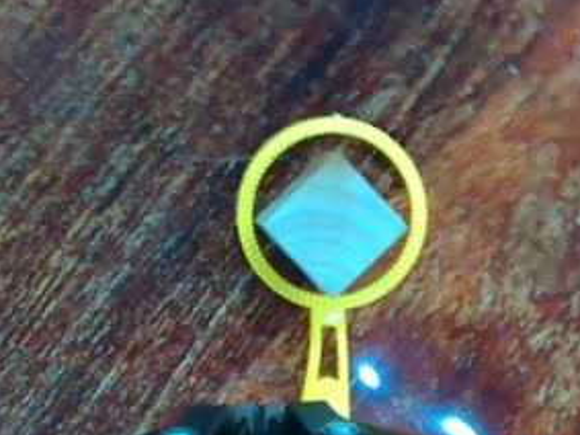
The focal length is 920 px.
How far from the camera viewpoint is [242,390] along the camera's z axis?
294 mm

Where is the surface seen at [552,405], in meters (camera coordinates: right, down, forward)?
(0.085, 0.060, 0.305)

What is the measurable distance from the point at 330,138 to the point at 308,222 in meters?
0.042

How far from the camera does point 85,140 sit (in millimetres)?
284

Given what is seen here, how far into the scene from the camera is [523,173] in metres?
0.300

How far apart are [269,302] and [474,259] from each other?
67 millimetres

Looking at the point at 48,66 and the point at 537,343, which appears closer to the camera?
the point at 48,66

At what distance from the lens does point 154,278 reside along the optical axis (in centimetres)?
28.9

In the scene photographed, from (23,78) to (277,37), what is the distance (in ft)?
0.261

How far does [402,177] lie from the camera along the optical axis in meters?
0.295

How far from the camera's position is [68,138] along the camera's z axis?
283mm

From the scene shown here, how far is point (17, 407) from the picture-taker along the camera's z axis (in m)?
0.286

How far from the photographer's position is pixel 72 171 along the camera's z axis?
0.932 ft

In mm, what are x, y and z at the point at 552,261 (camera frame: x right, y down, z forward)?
(85, 14, 302)

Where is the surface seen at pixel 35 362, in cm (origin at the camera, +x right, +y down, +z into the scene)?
(-7.8, 4.4, 28.6)

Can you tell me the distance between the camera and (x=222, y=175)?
28.9cm

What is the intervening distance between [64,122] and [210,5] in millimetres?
58

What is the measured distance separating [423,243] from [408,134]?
35 mm

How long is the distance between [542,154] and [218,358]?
4.82 inches
